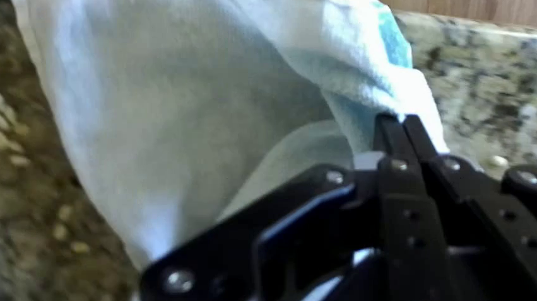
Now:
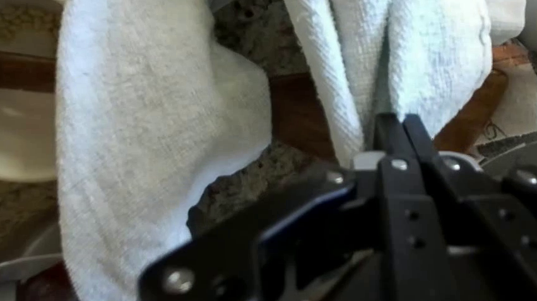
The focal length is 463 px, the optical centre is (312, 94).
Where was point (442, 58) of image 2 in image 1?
out of view
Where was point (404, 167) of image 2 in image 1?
on the gripper
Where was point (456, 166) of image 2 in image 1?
on the gripper
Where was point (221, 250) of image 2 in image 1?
on the gripper
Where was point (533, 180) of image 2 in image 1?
on the gripper
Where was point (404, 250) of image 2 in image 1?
on the gripper
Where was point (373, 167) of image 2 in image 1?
on the gripper
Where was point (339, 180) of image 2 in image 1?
on the gripper
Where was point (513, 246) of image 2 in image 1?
on the gripper
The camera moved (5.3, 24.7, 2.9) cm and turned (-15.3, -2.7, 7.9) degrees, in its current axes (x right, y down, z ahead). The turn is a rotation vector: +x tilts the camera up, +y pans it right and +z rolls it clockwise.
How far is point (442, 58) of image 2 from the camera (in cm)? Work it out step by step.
Same point in image 1: out of view, so can't triangulate
Estimated depth: about 16.1 cm
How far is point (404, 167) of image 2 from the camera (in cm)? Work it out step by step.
Same point in image 1: it moves with the camera, so can't triangulate
Estimated depth: about 12.6 cm
